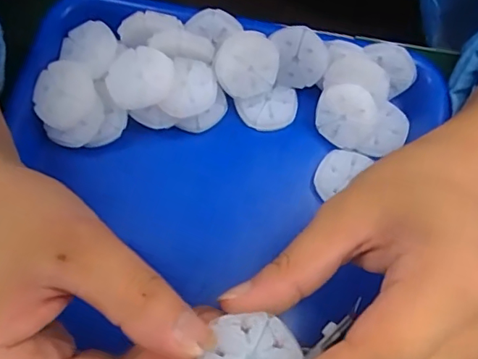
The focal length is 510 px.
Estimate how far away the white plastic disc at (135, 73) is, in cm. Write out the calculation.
Opposite edges: (105, 78), (174, 77)
Real span: about 3.9 cm
Apparent span = sqrt((174 - 105)^2 + (78 - 77)^2) = 69 px
Depth = focal length * real span / apparent span = 510 * 3.9 / 69 = 28.8 cm
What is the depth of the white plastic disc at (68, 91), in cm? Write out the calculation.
Opposite edges: (63, 60), (64, 130)
Real span: about 4.0 cm
Apparent span = sqrt((64 - 63)^2 + (130 - 60)^2) = 70 px
Depth = focal length * real span / apparent span = 510 * 4.0 / 70 = 29.1 cm
